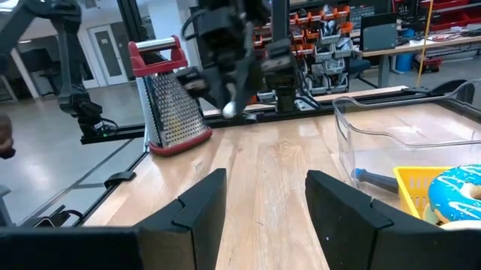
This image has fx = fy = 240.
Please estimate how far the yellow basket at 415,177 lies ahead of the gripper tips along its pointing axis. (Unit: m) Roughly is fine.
The approach-axis offset between the TCP and the yellow basket at 415,177 is 0.15 metres.
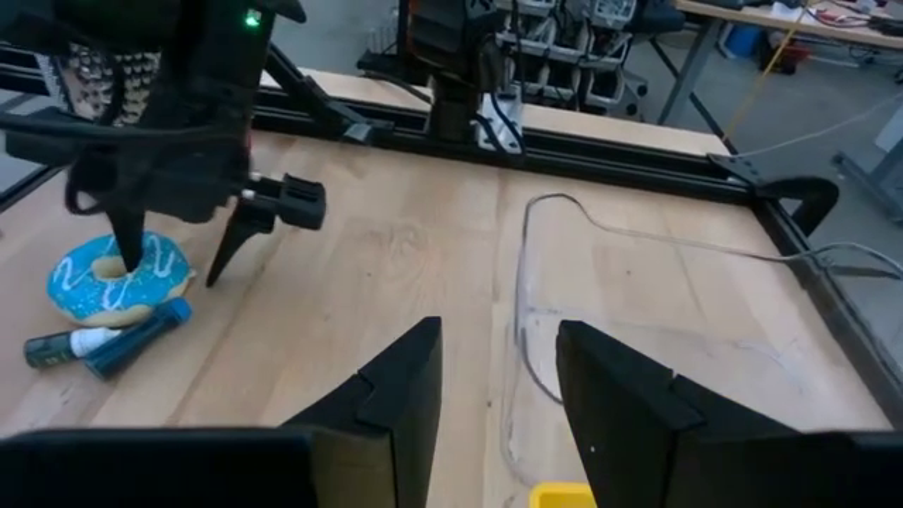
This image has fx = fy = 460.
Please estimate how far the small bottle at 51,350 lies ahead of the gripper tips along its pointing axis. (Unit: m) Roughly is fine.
The approach-axis offset between the TCP and the small bottle at 51,350 is 0.15 metres.
